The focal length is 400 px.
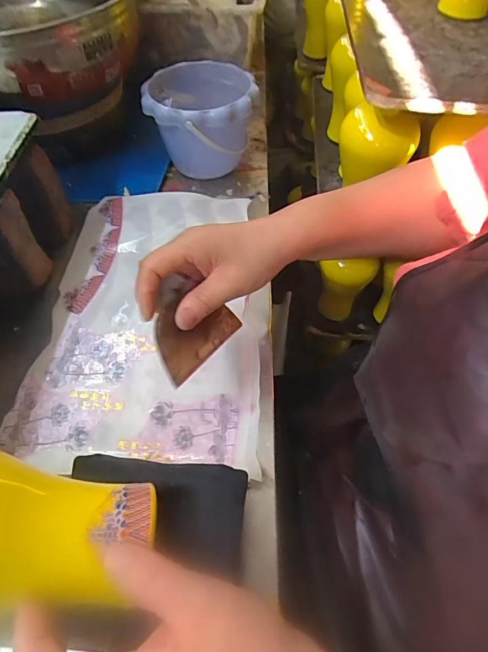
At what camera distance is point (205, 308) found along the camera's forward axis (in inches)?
12.54

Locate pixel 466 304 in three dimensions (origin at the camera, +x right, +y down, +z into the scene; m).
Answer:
(0.121, -0.012, 0.217)

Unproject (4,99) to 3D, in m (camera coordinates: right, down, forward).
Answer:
(-0.291, -0.276, 0.484)

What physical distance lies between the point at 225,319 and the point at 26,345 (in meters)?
0.241

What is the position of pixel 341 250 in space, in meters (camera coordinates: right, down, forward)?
(0.091, -0.071, 0.372)

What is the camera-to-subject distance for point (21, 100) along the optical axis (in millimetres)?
491

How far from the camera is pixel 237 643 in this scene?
19.1 cm

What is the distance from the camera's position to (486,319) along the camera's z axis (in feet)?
0.665

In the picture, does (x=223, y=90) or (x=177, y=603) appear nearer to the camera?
(x=177, y=603)

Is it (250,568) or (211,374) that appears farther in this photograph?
(211,374)

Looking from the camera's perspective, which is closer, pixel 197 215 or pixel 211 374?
pixel 211 374

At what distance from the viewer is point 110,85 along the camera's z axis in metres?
0.560

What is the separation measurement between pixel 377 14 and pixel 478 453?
68.3 cm

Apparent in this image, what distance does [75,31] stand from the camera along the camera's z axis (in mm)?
456

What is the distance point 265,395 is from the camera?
0.401 metres

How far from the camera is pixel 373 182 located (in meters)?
0.377

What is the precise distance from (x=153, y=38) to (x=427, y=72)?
1.518 feet

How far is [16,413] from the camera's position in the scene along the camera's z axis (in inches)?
15.14

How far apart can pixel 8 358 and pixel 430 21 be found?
0.728m

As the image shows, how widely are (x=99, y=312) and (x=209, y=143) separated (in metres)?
0.269

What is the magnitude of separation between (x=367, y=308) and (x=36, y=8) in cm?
76.1

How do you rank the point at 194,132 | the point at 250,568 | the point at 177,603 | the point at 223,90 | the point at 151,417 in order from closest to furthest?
1. the point at 177,603
2. the point at 250,568
3. the point at 151,417
4. the point at 194,132
5. the point at 223,90

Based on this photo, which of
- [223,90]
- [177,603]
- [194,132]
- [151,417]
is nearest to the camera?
[177,603]
